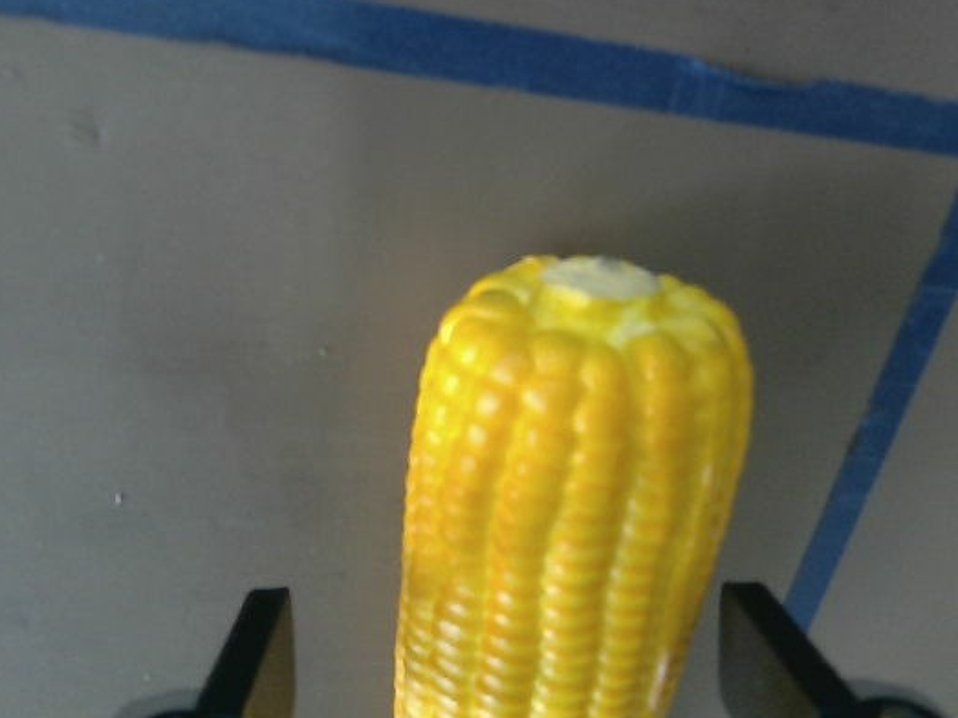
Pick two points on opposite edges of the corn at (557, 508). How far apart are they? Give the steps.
Physical size ≈ 4.7 cm
Endpoints: (407, 497), (725, 521)
Size in the image = √((725 - 407)² + (521 - 497)²) = 319 px
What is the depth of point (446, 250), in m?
0.146
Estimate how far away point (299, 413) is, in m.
0.154
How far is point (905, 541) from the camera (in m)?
0.197
